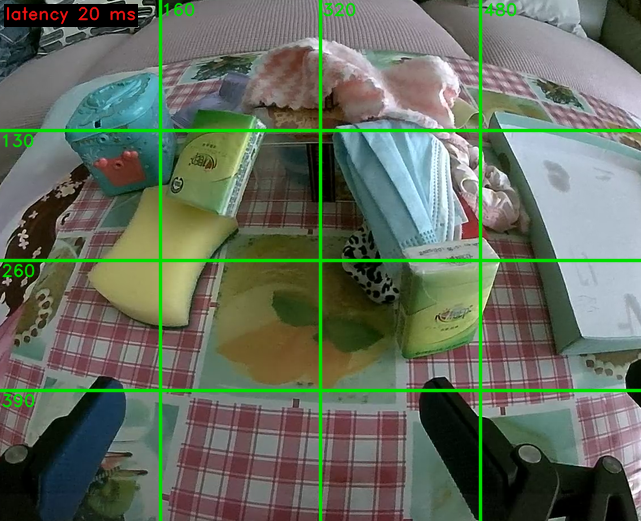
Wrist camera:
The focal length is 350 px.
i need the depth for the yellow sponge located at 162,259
0.19 m
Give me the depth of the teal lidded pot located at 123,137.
0.22 m
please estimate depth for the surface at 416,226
0.15 m
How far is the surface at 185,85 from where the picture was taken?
0.37 m
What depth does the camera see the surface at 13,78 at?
0.56 m
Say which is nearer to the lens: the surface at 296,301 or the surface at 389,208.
the surface at 389,208
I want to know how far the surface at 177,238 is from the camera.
0.19 m
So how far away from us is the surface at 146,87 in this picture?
0.22 m
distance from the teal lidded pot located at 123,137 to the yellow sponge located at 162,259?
0.11 m
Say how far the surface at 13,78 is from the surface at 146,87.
0.84 m
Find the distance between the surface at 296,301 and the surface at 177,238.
0.08 m
